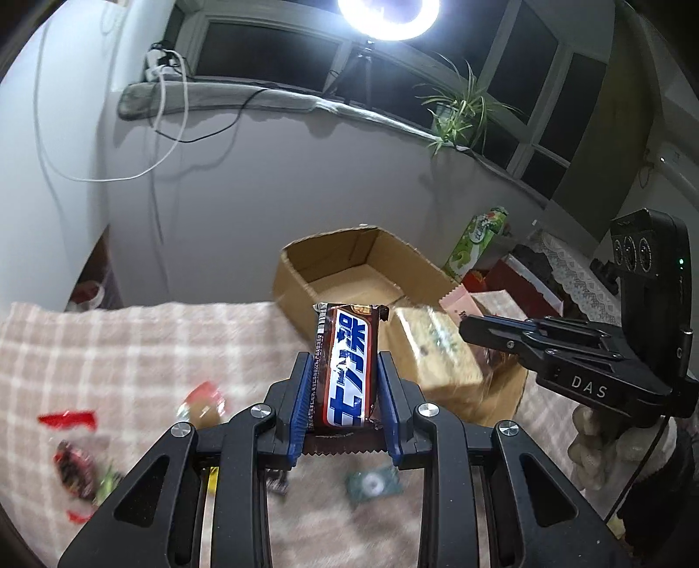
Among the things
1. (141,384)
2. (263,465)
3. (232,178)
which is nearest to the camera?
(263,465)

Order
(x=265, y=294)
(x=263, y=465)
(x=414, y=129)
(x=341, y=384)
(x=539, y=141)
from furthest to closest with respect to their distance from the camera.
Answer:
(x=539, y=141)
(x=265, y=294)
(x=414, y=129)
(x=341, y=384)
(x=263, y=465)

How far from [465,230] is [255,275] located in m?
0.73

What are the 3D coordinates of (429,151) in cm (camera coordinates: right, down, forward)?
(22.5, -37.1, 62.6)

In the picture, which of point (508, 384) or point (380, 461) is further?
point (508, 384)

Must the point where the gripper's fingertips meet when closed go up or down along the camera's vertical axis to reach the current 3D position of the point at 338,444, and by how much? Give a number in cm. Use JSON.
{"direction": "down", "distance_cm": 2.3}

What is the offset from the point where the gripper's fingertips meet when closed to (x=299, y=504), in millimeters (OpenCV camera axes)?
(-31, 115, 12)

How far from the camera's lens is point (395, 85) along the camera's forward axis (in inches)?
42.83

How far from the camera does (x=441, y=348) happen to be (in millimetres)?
244

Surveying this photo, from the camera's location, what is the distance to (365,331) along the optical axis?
12.3cm

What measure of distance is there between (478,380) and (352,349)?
0.589ft

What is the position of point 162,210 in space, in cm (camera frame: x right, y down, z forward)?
(-41.9, -18.4, 49.4)

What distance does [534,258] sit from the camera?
967 millimetres

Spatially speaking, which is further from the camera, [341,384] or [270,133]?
[270,133]

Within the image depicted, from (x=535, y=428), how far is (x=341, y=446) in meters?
0.31

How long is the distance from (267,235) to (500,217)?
2.519 feet

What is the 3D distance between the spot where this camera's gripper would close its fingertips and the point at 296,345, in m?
0.13

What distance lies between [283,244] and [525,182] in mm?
2067

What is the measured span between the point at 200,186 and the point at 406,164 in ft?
1.66

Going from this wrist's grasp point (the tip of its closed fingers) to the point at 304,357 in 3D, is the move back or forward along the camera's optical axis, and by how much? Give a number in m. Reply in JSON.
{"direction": "back", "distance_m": 0.021}

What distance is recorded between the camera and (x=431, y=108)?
62.8cm

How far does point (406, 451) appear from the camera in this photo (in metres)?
0.06

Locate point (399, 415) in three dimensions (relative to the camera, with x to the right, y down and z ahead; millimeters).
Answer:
(16, 38, 75)

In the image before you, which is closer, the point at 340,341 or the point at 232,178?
the point at 340,341

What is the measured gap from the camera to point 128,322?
0.19m

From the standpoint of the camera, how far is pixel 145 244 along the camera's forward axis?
1.724 feet

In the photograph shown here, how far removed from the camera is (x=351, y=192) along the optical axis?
2.113 ft
